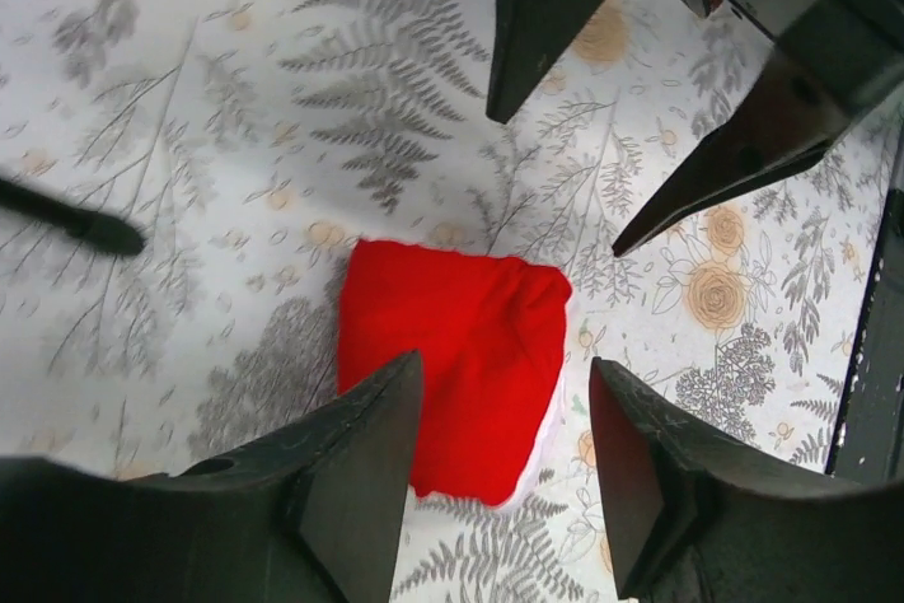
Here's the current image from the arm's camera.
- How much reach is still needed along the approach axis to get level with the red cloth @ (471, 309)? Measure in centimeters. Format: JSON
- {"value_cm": 6.9}
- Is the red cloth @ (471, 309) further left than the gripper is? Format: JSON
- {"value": true}
